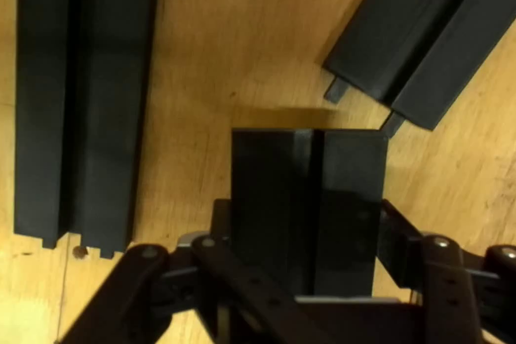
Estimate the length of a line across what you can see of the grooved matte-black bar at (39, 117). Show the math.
Physical size ~ 2.5 cm
Edges: (16, 117), (63, 118)
Size in the image = sqrt((63 - 16)**2 + (118 - 117)**2) = 47 px
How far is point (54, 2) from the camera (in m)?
0.172
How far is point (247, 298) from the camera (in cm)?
8.7
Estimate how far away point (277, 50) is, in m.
0.189
